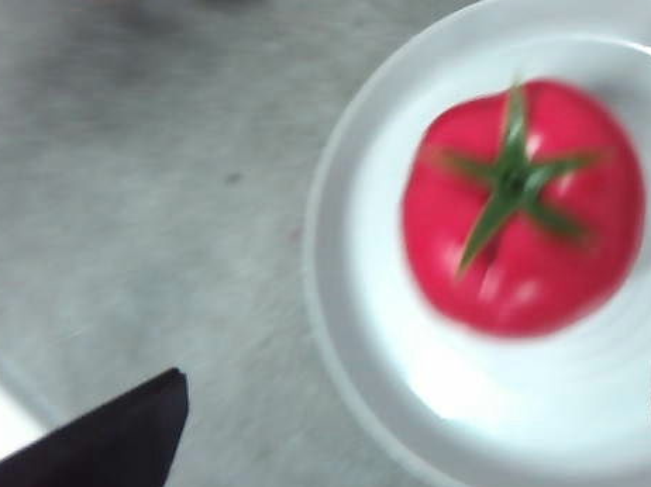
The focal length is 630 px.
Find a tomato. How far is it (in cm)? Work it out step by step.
Pixel: (523, 200)
Edge pixels: (406, 250), (640, 173)
Size in the image = √((640 - 406)² + (250 - 173)²) = 246 px
Real size ≈ 7.3 cm
Depth = focal length × real size / size in the image = 630 × 7.3 / 246 = 18.7 cm
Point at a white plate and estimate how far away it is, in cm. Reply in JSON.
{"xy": [538, 429], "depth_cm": 23.1}
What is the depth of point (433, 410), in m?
0.244
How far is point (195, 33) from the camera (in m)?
0.310
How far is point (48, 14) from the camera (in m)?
0.347
